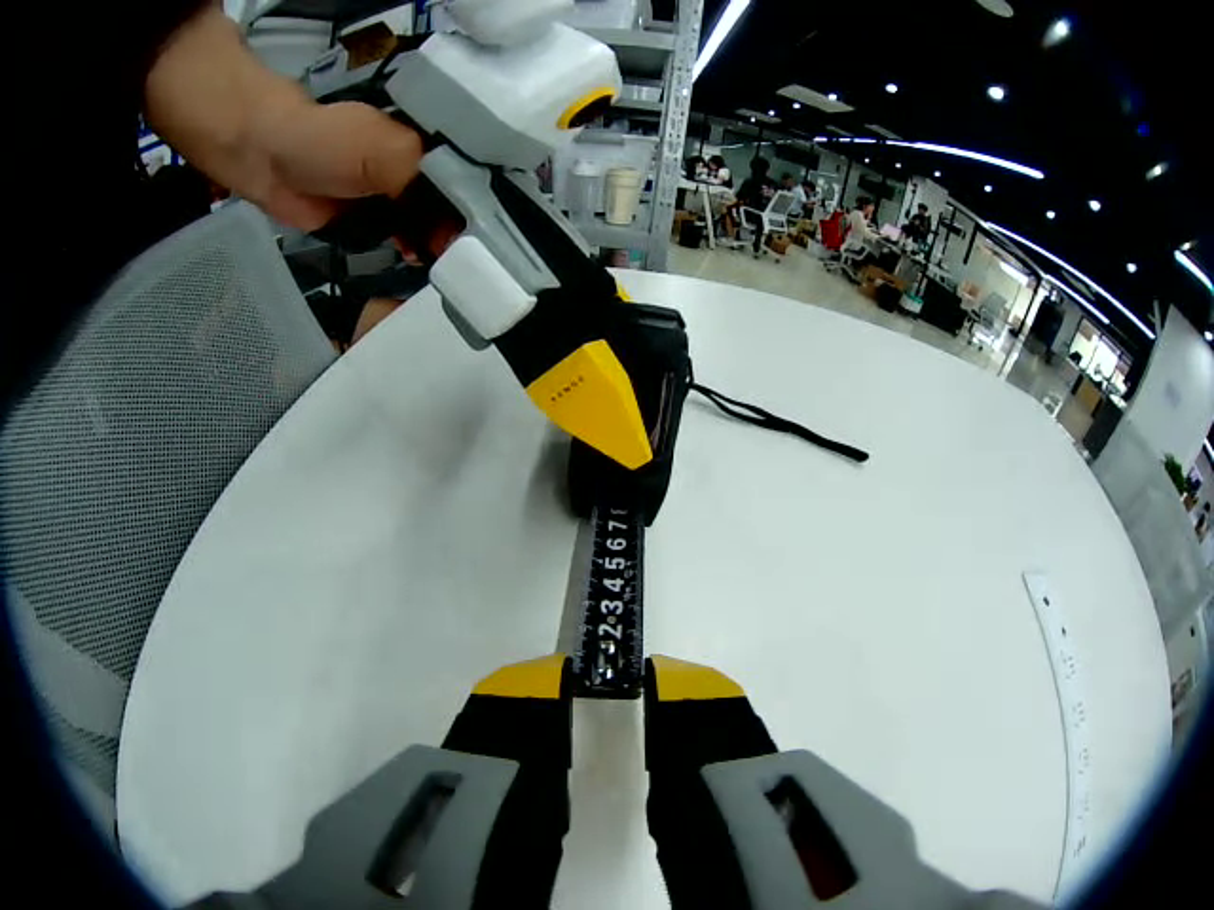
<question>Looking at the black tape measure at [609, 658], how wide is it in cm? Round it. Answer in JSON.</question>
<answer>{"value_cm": 2}</answer>
